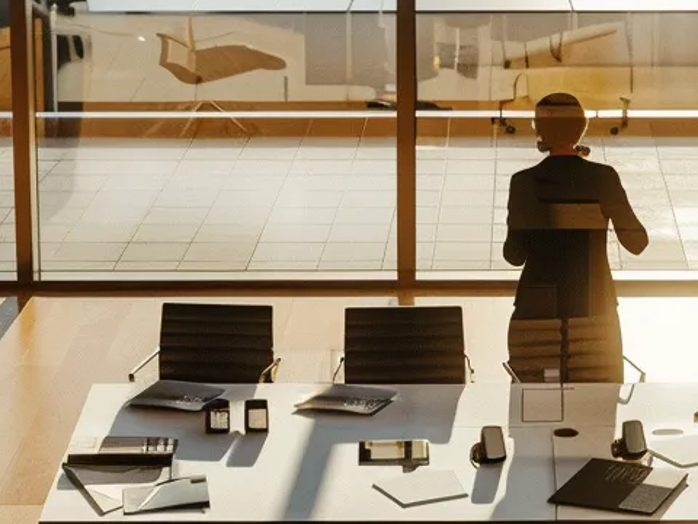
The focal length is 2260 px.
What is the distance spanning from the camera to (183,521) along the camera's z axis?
636 cm

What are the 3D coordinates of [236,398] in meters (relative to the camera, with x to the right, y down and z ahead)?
(-0.37, 0.45, 7.51)

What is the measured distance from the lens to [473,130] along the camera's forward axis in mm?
10895

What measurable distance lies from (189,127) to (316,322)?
120 centimetres

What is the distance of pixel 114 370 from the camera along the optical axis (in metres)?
9.78

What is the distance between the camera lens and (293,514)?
6.41 meters

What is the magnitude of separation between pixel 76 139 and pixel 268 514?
4.95m

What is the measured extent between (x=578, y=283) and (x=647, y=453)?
1.08m

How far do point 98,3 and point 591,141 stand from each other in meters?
2.45

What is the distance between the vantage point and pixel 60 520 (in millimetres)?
6411

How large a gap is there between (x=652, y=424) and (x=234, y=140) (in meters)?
4.26

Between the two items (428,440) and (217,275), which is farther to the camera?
(217,275)

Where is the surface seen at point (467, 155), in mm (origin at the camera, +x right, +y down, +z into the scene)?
(577, -519, 10950)

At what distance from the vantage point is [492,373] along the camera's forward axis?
9532 mm

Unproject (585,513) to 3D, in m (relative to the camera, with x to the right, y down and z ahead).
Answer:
(0.67, 0.71, 6.37)

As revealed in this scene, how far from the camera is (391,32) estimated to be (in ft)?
35.4

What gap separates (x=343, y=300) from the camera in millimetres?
11024

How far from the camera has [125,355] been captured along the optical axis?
9.98 meters

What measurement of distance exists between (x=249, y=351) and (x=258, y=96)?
129 inches
